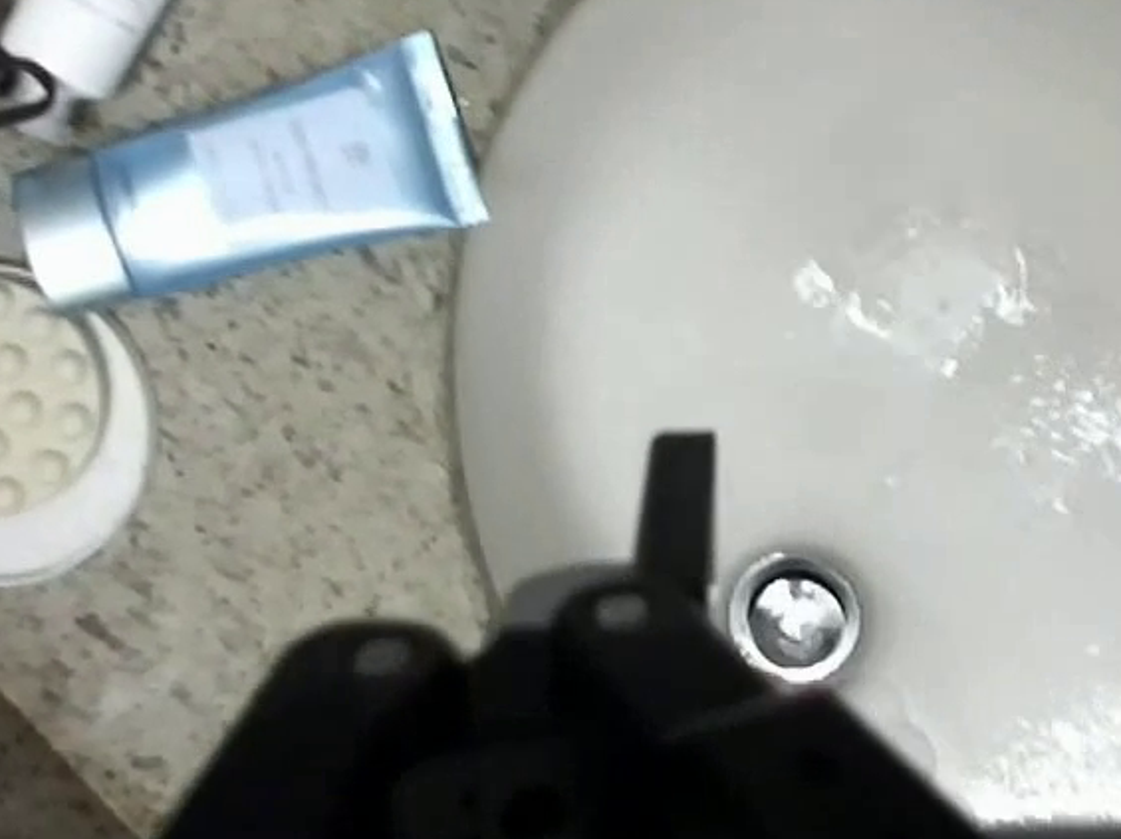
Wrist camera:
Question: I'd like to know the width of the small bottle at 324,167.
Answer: 4.4 centimeters.

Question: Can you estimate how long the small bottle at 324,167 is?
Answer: 12.1 centimeters.

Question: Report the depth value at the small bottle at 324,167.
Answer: 39.7 centimeters.

